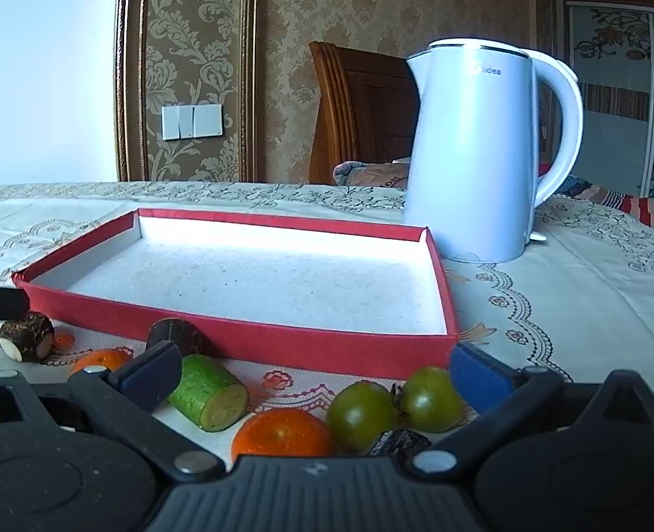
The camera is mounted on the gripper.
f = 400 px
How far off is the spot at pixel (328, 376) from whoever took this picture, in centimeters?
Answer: 23.6 centimeters, roughly.
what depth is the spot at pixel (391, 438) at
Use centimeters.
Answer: I'd say 15.5 centimeters.
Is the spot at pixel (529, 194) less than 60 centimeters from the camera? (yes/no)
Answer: yes
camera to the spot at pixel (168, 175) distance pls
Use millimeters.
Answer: Depth: 1026 millimeters.
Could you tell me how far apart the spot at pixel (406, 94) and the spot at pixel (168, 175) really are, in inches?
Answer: roughly 36.7 inches
